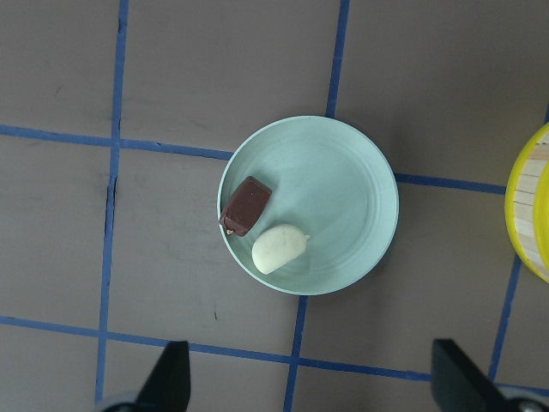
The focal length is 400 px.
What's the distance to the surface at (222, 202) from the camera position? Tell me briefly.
Roughly 446 mm from the viewpoint.
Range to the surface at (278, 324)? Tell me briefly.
Maybe 487 mm.
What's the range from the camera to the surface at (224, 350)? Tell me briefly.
Maybe 494 mm.
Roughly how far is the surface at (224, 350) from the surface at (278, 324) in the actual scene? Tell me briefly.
Around 76 mm, point to point.
